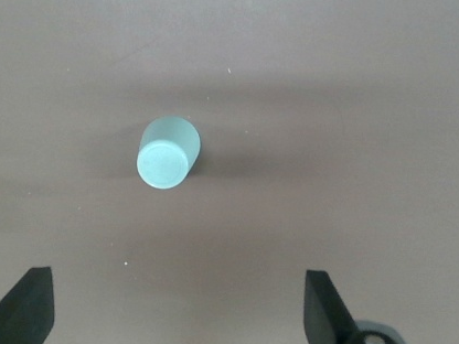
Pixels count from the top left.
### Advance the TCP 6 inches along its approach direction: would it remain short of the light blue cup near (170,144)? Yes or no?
Yes

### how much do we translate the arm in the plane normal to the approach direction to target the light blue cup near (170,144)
1.2 inches to the left; 0.2 inches up

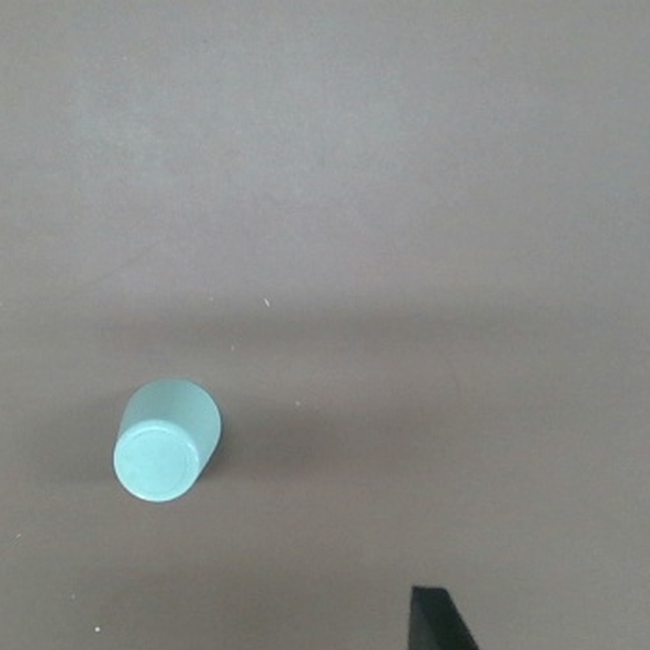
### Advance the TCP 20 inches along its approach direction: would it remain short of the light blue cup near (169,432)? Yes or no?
No

